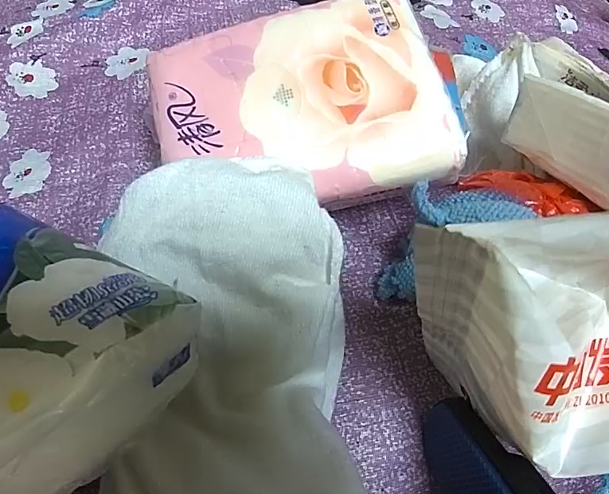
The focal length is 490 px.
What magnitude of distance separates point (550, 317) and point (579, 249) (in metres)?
0.014

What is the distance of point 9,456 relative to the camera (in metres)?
0.055

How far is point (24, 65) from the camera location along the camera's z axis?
171 millimetres

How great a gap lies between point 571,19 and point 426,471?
0.957ft

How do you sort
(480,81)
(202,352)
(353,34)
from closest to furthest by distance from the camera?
(202,352)
(353,34)
(480,81)

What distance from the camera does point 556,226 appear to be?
0.262 ft

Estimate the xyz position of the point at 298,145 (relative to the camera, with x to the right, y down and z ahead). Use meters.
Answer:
(-0.001, -0.024, 0.116)

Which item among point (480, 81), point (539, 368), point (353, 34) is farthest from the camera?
point (480, 81)

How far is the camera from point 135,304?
77 mm

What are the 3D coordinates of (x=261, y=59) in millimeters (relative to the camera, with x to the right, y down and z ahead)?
(-10, -49, 121)

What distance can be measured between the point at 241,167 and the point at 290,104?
0.076 feet

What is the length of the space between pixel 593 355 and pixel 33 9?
0.869ft

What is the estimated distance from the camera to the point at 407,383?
121 mm

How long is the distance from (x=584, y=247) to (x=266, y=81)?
0.274 feet

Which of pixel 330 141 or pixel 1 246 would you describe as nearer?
pixel 1 246

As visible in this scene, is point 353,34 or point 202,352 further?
point 353,34

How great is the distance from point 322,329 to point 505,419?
0.141 ft

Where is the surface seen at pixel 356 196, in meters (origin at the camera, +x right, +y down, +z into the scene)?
(0.013, -0.012, 0.121)

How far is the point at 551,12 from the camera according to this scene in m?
0.260

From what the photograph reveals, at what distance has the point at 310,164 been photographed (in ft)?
0.378

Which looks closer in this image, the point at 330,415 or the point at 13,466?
the point at 13,466

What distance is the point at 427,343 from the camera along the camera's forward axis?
11.1 centimetres

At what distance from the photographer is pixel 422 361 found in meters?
0.125
